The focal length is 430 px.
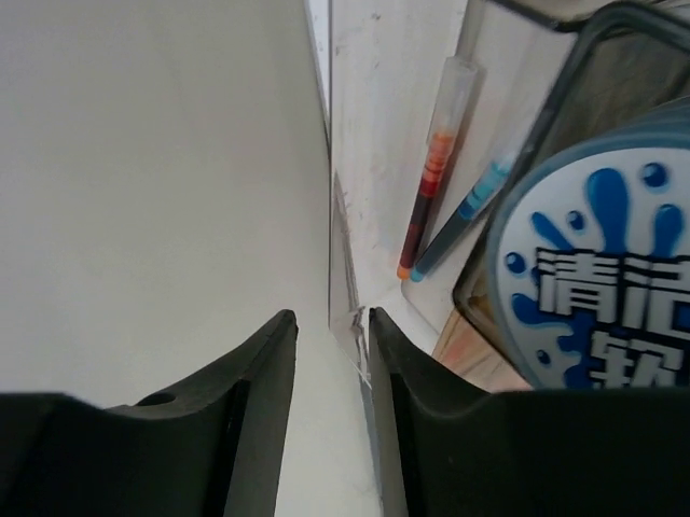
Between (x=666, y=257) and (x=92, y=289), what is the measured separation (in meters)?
0.321

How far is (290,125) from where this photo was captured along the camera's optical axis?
313 mm

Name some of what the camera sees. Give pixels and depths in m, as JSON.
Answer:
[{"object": "blue-and-white label", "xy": [604, 270], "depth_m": 0.071}, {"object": "blue pen", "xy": [466, 215], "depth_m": 0.199}, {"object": "orange-red pen", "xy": [437, 162], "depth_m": 0.196}]

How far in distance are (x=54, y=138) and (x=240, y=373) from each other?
231 mm

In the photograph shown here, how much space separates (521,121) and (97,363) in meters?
0.327

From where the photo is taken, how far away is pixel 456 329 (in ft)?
0.465

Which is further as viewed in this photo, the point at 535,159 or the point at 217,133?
the point at 217,133

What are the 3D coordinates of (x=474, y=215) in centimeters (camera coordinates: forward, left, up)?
(19.5, -5.9, 2.1)

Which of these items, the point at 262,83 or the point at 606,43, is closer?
the point at 606,43

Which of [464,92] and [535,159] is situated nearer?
[535,159]

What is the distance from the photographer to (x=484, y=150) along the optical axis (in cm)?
17.7

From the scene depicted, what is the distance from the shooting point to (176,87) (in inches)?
10.29

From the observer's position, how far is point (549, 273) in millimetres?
81

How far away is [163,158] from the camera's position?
0.910 ft

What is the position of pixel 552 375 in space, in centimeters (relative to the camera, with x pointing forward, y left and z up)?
(8.9, -4.3, -2.4)

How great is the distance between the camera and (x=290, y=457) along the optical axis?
0.513m

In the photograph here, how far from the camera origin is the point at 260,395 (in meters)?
0.082

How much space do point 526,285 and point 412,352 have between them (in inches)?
1.17
